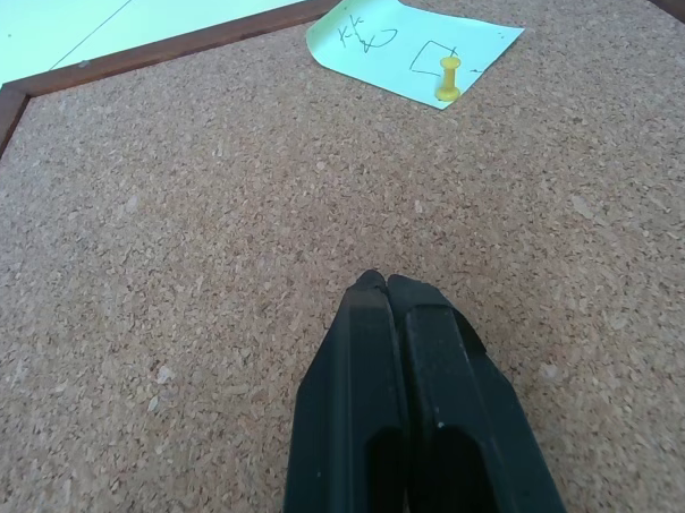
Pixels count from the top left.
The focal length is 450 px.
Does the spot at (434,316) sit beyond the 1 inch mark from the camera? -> Yep
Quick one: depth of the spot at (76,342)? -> Around 4.6 inches
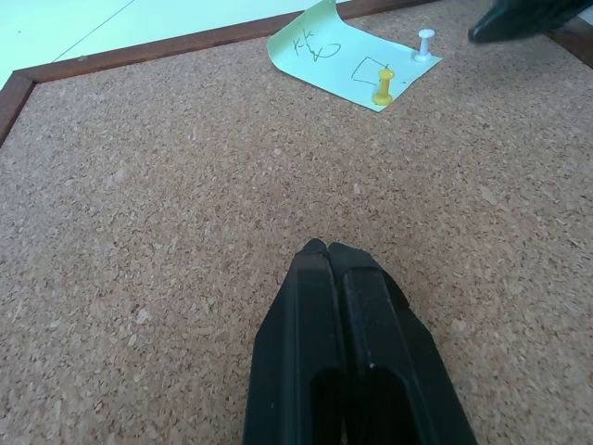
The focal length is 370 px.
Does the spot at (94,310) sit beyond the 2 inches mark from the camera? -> Yep
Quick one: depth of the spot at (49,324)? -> Around 4.2 inches
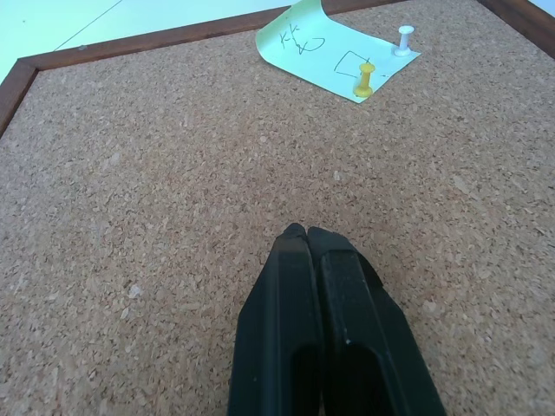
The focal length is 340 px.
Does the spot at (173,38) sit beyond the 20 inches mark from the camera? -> Nope
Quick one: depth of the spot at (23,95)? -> Around 7.4 inches
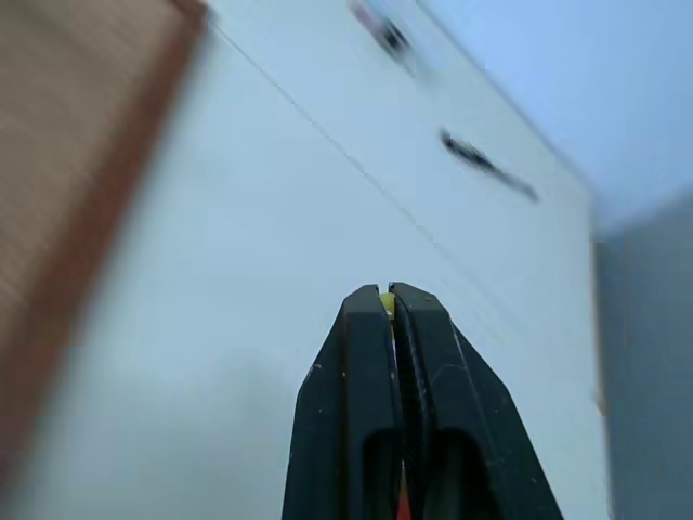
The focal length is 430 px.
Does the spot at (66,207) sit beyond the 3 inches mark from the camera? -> Yep
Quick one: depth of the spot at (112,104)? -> Around 7.8 inches
